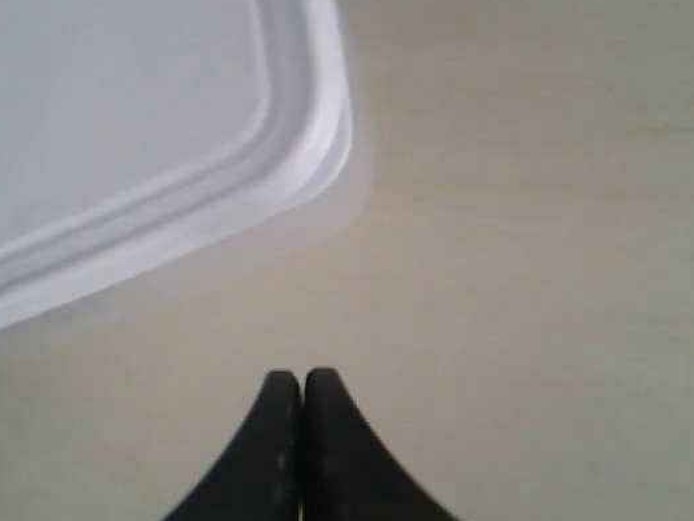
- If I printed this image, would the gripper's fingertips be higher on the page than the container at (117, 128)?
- No.
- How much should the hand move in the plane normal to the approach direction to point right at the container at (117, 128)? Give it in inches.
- Aligning the claw with the container at (117, 128) in the gripper's frame takes 2.5 inches to the left and 1.1 inches up.
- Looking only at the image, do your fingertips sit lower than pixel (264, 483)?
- No.
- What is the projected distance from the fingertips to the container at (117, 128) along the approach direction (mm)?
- Ignoring sideways offset, the container at (117, 128) is ahead of the fingertips along the tool axis by 132 millimetres.
